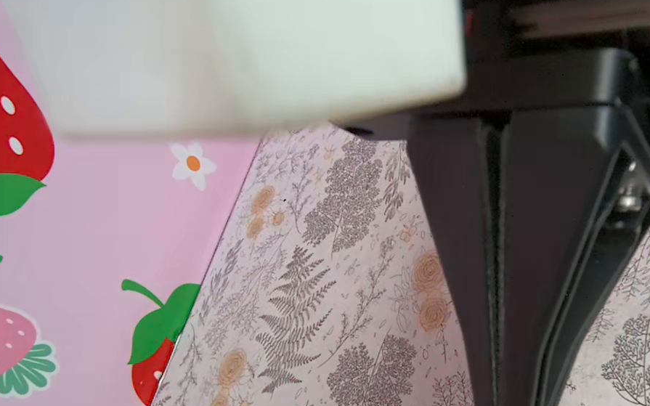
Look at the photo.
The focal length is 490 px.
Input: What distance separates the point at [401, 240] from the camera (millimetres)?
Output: 458 mm
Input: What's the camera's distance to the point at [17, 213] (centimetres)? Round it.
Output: 58 cm
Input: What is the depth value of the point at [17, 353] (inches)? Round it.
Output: 22 in
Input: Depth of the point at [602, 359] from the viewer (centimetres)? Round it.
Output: 27 cm
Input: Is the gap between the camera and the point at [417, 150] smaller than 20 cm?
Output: yes
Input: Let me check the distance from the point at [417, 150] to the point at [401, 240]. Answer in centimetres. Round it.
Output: 36 cm
